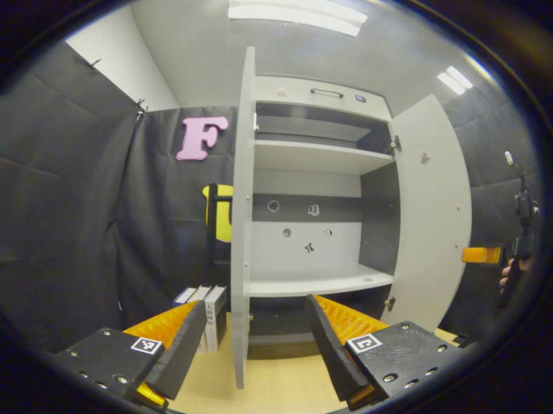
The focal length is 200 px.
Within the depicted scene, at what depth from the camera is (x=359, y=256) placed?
0.559 meters

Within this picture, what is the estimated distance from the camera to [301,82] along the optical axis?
38.8 cm

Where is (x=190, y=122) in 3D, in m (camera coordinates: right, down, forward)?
(-0.420, -0.485, 0.805)

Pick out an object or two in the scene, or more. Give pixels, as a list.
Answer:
- tall shoe cabinet (320, 98)

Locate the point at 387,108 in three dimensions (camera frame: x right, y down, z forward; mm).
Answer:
(336, -321, 419)

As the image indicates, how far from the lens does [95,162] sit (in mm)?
657

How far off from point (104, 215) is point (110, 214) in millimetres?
38

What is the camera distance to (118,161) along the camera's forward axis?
709 mm

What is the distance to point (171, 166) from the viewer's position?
2.474ft

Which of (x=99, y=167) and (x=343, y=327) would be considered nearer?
(x=343, y=327)

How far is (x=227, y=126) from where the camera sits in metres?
0.830

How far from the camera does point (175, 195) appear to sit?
28.68 inches

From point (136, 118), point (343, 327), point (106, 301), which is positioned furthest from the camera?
point (136, 118)

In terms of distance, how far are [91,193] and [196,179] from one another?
610 millimetres

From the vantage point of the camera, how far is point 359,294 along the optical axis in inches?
19.16

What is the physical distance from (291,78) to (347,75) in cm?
65.0

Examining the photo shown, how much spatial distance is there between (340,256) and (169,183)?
2.449 feet
